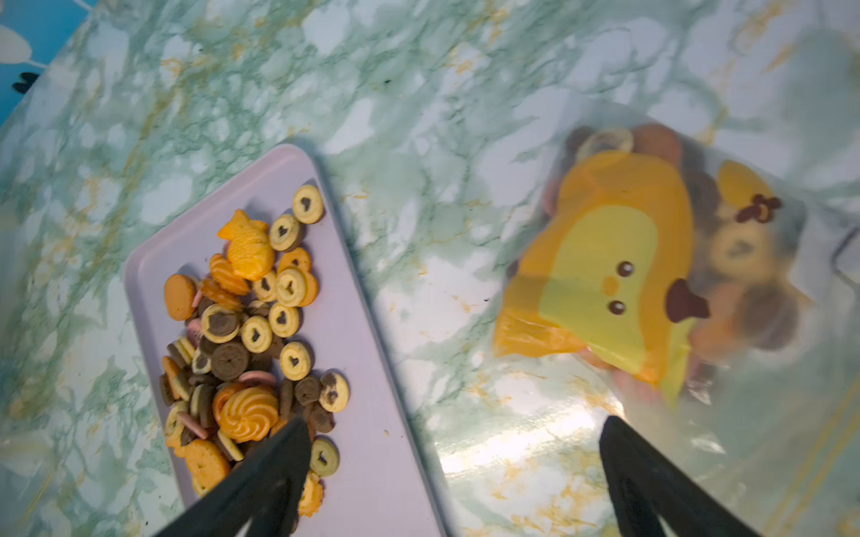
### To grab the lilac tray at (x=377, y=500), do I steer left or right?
left

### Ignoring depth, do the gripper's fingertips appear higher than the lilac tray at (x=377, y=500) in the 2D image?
yes

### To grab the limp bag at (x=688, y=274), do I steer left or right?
right

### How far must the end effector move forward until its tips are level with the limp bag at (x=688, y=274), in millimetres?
around 58 millimetres

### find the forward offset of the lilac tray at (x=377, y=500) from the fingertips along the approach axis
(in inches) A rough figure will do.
around 3 inches

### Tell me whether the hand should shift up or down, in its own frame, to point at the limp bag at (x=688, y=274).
up

